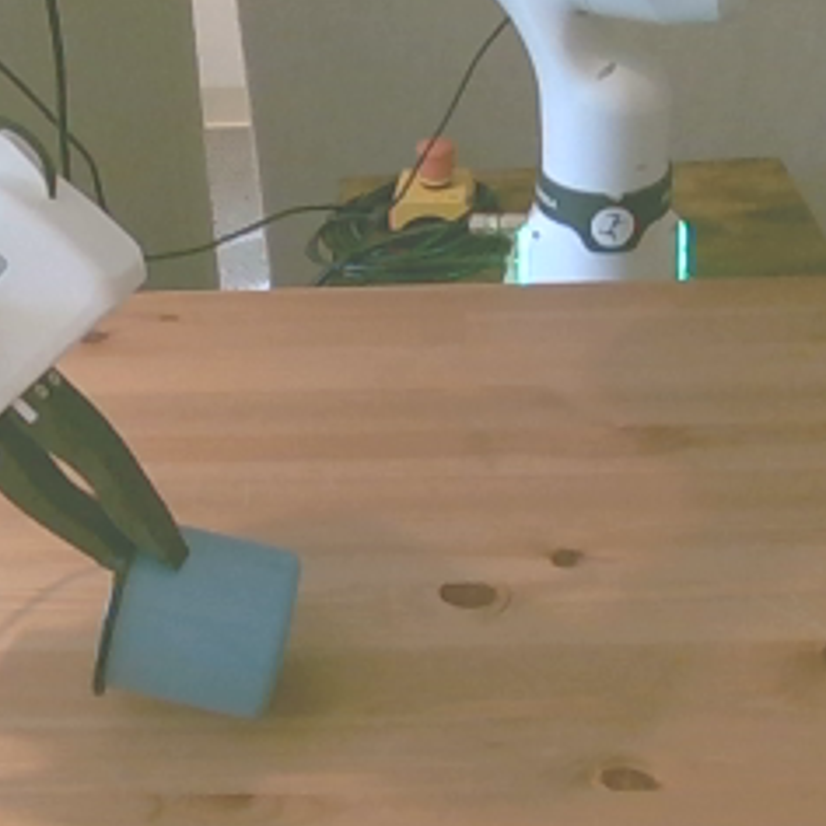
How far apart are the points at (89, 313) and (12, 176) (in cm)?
6.0
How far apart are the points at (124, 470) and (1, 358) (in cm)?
7.5
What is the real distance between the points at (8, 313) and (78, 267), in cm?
4.1
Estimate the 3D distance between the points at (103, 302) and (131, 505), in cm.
10.2
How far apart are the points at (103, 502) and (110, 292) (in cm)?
10.4
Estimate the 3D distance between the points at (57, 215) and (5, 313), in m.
0.047
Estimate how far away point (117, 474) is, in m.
0.585
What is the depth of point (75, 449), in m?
0.573
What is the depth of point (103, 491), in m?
0.580
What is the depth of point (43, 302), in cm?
53.1
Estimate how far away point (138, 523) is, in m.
0.585
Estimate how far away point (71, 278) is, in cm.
52.2
